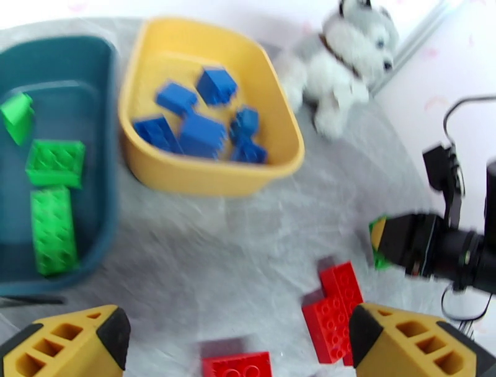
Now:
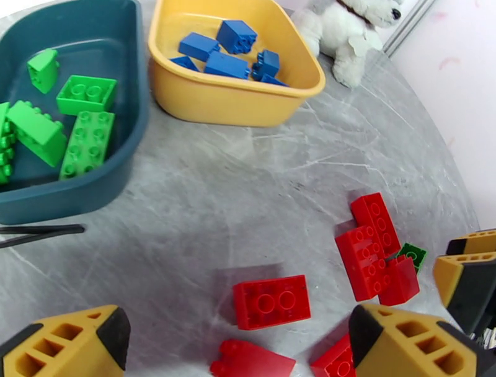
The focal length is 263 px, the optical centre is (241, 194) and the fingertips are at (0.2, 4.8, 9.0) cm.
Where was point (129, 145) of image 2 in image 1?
[104, 246]
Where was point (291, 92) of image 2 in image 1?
[264, 173]
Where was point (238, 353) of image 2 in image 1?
out of view
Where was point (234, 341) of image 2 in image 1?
out of view
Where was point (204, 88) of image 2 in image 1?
[177, 169]
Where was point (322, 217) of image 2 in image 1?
[290, 289]
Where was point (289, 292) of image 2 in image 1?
[254, 366]
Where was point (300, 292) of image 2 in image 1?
[264, 366]
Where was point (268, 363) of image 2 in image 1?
out of view
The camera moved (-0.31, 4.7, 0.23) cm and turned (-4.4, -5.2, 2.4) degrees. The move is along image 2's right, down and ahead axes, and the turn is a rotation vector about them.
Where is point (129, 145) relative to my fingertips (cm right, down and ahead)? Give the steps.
Same point in image 1: (104, 246)
Lens distortion: too large to triangulate
Estimated depth ≈ 12.4 cm
Right of the camera ≈ -5.7 cm
Down from the camera ≈ -2.5 cm
From the fingertips = (right, down, depth) − fingertips = (-5.7, -2.5, 12.4) − (0.2, 4.8, 9.0) = (-5.9, -7.3, 3.4) cm
Would the fingertips close on that exact spot? no
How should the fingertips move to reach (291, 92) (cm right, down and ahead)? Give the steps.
Same point in image 1: (264, 173)
Lens distortion: too large to triangulate
Estimated depth ≈ 18.8 cm
Right of the camera ≈ 3.8 cm
Down from the camera ≈ -7.8 cm
From the fingertips = (right, down, depth) − fingertips = (3.8, -7.8, 18.8) − (0.2, 4.8, 9.0) = (3.6, -12.6, 9.8) cm
Would the fingertips close on that exact spot? no
